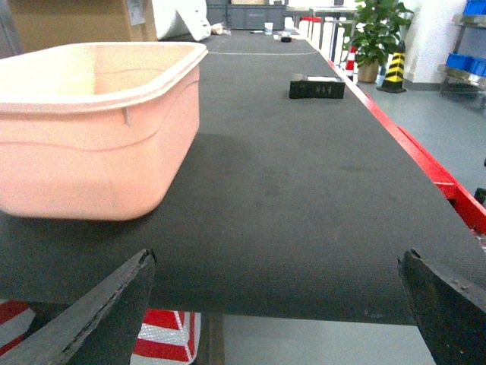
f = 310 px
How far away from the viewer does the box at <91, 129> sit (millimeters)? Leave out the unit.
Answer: 252
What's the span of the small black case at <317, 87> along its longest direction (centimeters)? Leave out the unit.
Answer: 14.3
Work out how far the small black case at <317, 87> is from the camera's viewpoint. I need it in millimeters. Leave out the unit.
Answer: 783
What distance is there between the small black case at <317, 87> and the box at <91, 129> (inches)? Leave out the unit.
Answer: 25.6
